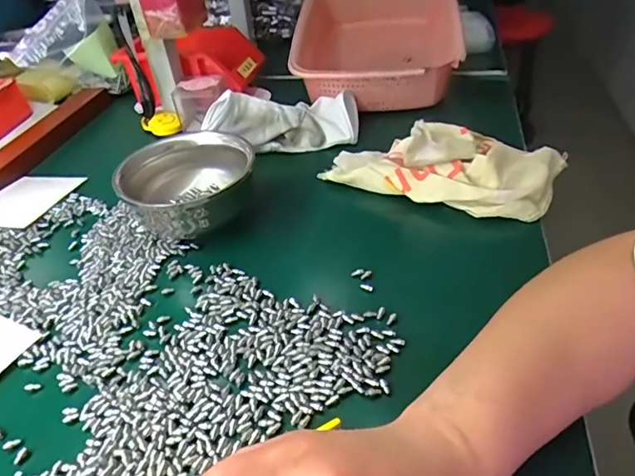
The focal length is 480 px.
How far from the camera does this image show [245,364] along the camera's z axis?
336 millimetres

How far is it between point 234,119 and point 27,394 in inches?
13.37

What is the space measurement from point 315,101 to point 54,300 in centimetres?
37.4

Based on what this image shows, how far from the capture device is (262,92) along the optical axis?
28.18 inches

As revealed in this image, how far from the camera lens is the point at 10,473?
291 mm

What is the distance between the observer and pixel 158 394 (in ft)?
1.051

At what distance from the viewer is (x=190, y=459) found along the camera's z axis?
28.5cm

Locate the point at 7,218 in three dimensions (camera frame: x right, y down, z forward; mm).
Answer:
(-327, -21, 503)

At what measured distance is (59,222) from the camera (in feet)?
1.632

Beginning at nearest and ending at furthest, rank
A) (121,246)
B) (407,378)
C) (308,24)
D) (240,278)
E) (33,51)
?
(407,378), (240,278), (121,246), (33,51), (308,24)

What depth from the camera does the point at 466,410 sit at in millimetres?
223

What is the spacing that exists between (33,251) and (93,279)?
9.4 centimetres

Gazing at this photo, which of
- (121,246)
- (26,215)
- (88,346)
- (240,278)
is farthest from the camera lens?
(26,215)

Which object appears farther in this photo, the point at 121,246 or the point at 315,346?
the point at 121,246

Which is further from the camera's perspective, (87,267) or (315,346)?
(87,267)

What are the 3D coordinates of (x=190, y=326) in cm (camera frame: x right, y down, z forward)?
(-9.8, 6.8, 36.8)

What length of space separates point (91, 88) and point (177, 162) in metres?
0.367

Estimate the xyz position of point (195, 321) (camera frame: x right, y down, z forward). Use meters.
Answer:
(-0.095, 0.065, 0.372)

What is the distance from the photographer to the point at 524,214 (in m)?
0.429

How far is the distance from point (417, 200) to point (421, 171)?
28 mm

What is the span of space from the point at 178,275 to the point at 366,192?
20.3 centimetres

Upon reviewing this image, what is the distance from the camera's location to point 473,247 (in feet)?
1.504

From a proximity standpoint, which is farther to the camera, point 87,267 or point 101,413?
point 87,267
